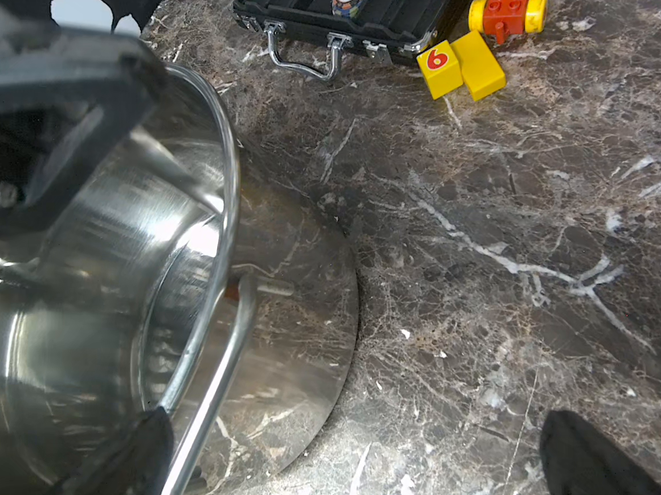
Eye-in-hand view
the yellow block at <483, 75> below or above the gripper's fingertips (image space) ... Above.
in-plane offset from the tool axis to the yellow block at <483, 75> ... 0.11 meters right and 0.04 meters up.
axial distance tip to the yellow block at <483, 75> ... 0.28 meters.
